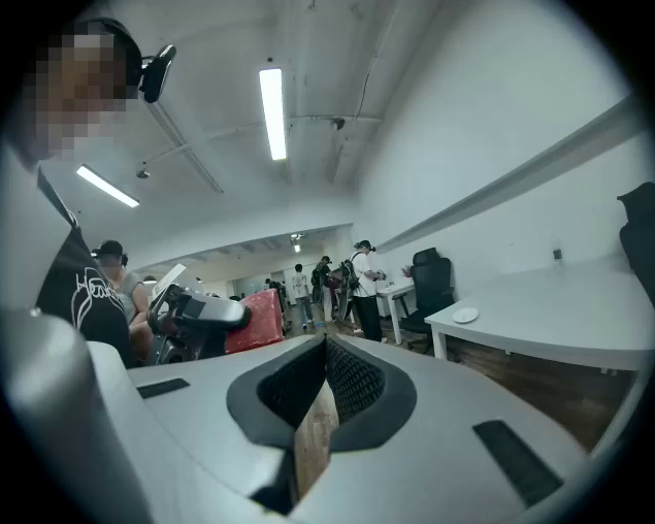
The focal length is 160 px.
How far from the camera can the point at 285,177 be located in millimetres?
2845

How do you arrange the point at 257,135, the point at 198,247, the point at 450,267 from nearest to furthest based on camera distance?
the point at 450,267
the point at 257,135
the point at 198,247

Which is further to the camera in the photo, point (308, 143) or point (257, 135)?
point (308, 143)

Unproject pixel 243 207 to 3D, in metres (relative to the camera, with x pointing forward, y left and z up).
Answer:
(2.762, 1.640, 1.060)

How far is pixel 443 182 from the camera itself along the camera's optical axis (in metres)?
1.164

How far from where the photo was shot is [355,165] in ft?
8.641

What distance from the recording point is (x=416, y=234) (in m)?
1.900

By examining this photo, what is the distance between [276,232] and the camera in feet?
9.161

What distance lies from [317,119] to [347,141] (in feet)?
2.168

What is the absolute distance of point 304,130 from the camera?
1789 millimetres

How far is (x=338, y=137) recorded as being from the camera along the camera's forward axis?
204.7 cm

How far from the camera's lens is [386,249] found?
274.1 cm

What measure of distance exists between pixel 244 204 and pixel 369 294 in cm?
279.5

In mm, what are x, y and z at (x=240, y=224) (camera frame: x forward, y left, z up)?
(2721, 1656, 717)

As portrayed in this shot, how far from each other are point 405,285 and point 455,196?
122.1 cm

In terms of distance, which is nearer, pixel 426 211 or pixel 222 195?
pixel 426 211

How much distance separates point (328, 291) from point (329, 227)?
1.539m

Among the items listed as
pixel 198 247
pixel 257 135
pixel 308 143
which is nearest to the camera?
pixel 257 135

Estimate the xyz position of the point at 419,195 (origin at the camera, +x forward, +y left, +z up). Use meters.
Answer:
(1.503, -1.016, 0.735)

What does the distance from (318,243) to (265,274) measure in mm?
1991

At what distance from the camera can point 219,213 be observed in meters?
2.682

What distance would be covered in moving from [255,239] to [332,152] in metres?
2.114

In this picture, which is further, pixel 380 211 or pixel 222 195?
pixel 222 195
